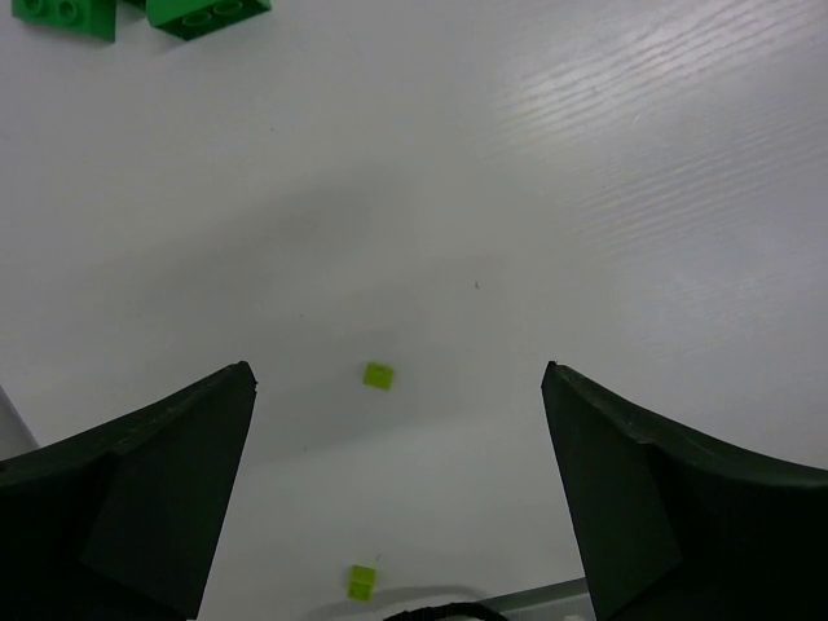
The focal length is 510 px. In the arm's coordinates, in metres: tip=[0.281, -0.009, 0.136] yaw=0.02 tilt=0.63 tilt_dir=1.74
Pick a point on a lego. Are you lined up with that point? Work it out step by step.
Lego: at (188, 20)
Where the gripper would land, going straight down: (430, 284)
Error right in the image ≈ -0.108 m
Error up in the image ≈ 0.127 m
Image right, in the arm's axes = (cos(yaw), sin(yaw)) = (cos(0.02), sin(0.02)) = (1.000, 0.020)
Image up, in the arm's axes = (-sin(yaw), cos(yaw)) = (-0.020, 1.000)
Move = error right × image right + error up × image up = -0.108 × (1.000, 0.020) + 0.127 × (-0.020, 1.000) = (-0.111, 0.125) m
New position = tip + move = (0.281, -0.009) + (-0.111, 0.125) = (0.170, 0.116) m
Length of the move = √((-0.111)² + 0.125²) = 0.167 m
Lined up (within 0.02 m)? 0.167 ≥ 0.02, so no
